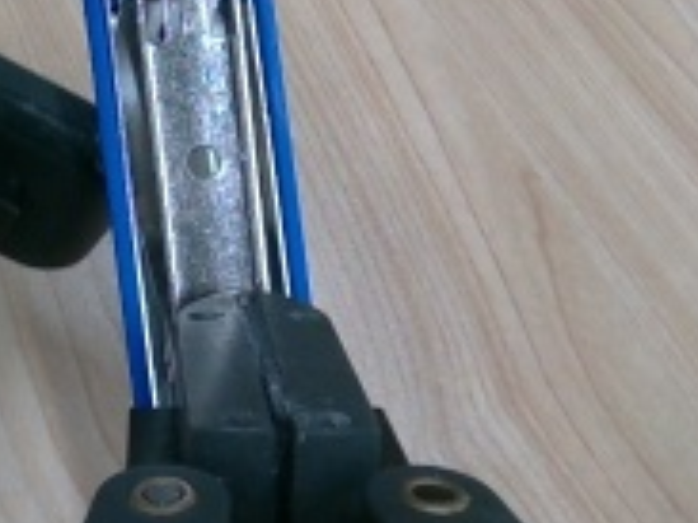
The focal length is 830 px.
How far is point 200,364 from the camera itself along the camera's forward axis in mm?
83

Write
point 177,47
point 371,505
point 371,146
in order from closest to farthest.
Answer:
point 371,505 → point 177,47 → point 371,146

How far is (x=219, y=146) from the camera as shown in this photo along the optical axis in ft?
0.314

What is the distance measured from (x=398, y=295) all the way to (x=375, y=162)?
3.3cm

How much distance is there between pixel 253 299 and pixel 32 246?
52 mm

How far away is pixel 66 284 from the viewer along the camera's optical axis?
162mm

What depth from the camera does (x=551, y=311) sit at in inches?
7.20

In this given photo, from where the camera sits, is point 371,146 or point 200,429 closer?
point 200,429

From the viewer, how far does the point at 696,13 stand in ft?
0.764

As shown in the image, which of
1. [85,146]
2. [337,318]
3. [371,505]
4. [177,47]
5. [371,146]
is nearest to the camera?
[371,505]

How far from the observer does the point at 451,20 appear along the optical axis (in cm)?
21.6

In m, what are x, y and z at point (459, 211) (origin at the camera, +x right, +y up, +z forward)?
(0.023, 0.010, 0.190)

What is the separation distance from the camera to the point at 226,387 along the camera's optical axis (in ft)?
0.263

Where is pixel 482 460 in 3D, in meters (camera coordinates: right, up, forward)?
(0.025, -0.038, 0.164)

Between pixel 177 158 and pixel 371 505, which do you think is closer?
pixel 371 505

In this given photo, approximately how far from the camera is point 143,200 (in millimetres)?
101

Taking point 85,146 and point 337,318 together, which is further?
point 337,318

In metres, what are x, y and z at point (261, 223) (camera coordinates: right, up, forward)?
(-0.011, 0.004, 0.099)

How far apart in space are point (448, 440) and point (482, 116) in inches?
3.11

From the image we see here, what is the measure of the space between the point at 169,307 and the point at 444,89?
0.410ft

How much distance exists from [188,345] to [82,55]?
12.6cm

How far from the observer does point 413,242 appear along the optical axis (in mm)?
183
